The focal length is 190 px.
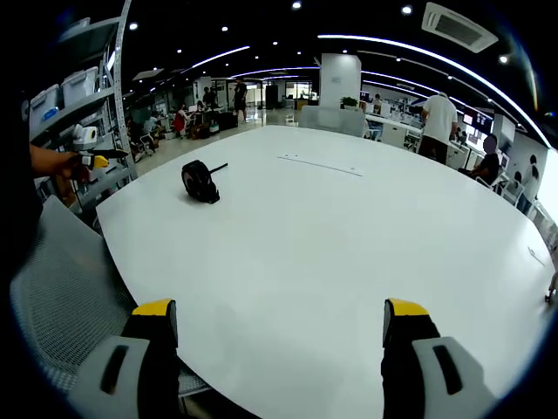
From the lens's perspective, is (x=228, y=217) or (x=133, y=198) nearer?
(x=228, y=217)

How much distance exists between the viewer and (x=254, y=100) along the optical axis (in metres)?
5.27

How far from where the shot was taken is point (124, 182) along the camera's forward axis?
0.88 m

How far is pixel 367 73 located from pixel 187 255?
7256mm

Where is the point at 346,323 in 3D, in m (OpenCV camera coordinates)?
(0.080, 0.126, 0.181)

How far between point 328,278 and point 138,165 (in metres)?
4.41

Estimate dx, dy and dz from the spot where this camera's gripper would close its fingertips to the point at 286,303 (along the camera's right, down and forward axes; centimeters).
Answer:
(0.5, 4.5, 8.3)

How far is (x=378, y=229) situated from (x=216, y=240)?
0.30 meters

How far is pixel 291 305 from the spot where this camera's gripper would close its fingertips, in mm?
94

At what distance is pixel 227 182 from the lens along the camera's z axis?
18.83 inches

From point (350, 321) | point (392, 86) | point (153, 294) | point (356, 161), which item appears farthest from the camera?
point (392, 86)

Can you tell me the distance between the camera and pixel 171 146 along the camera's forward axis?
12.840ft

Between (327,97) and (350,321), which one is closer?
(350,321)

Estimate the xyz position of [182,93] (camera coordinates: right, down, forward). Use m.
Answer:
(-3.294, -4.192, 4.593)

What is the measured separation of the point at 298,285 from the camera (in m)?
0.23

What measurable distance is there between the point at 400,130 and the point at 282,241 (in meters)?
3.33

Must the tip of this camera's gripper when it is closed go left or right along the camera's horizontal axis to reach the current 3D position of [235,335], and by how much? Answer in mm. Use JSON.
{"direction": "left", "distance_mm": 53}

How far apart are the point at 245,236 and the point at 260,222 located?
0.151ft

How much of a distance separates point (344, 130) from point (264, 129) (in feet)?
1.71

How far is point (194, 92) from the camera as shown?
4.76 m

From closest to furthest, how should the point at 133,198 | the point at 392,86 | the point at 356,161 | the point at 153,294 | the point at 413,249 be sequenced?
1. the point at 153,294
2. the point at 413,249
3. the point at 133,198
4. the point at 356,161
5. the point at 392,86

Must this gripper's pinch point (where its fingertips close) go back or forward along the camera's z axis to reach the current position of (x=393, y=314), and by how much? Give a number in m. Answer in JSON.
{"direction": "back", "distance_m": 0.062}

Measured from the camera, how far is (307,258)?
0.27 m

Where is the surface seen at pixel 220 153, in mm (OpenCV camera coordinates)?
(-244, -262, 701)

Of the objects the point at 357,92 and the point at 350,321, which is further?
the point at 357,92

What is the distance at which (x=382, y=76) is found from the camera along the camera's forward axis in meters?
4.16

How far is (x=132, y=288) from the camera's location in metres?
0.21
